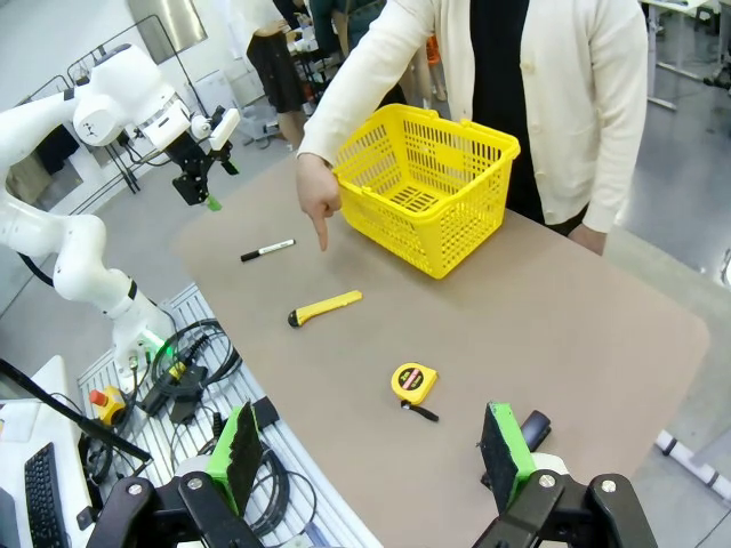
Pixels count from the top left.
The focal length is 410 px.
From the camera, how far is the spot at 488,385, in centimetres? 58.6 cm from the camera.
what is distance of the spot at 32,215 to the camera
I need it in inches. Depth: 26.7 in.
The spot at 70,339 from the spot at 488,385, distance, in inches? Estimated: 120.1 in.
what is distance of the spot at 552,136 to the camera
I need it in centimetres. 67.0 cm from the camera.
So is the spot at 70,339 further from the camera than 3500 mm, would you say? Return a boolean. false
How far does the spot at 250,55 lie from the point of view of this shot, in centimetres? Roughly 214.5 cm.
